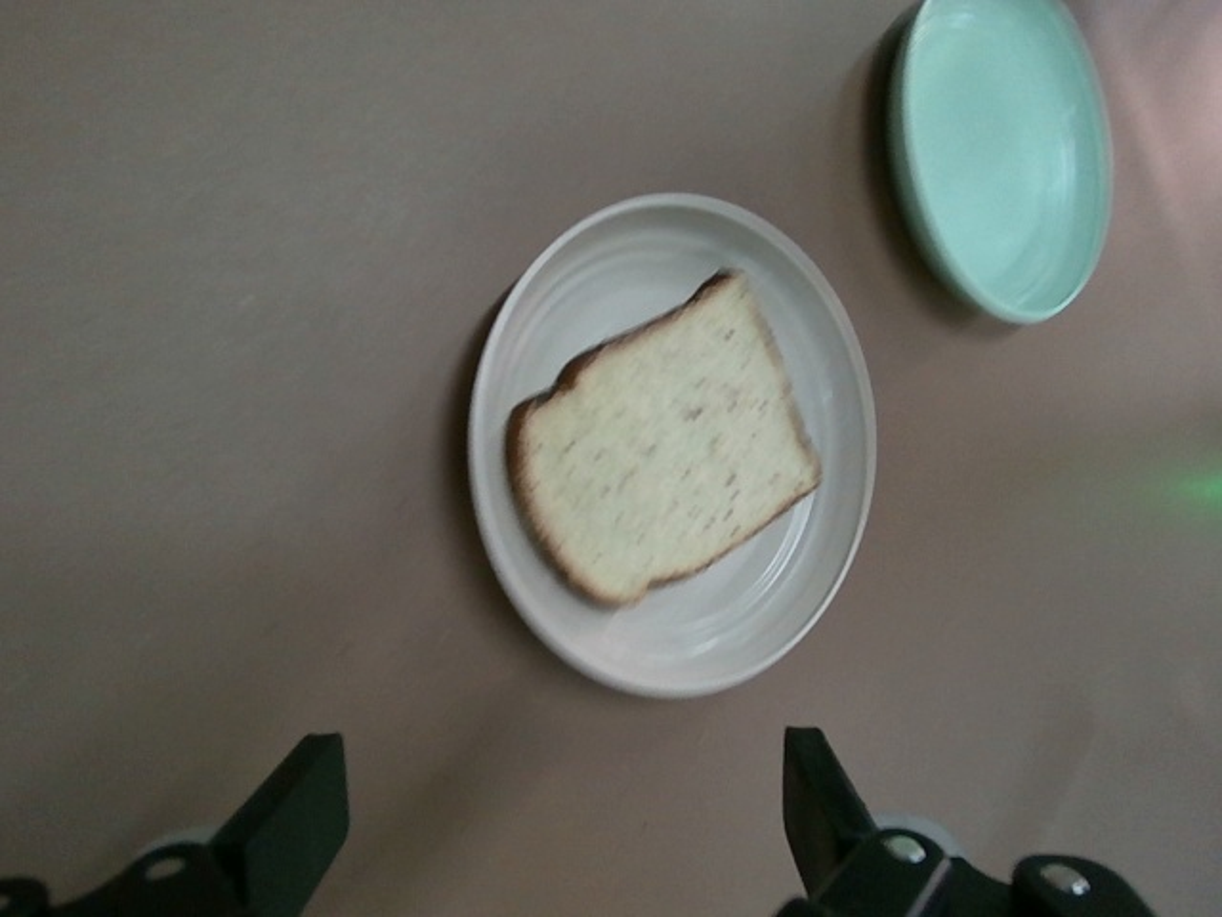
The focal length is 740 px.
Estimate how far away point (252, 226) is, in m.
0.24
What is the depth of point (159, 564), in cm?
22.4
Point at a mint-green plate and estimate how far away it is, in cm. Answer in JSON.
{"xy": [999, 115], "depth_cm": 44.9}
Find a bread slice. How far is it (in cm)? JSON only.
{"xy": [663, 449], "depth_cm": 30.0}
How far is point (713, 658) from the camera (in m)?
0.31
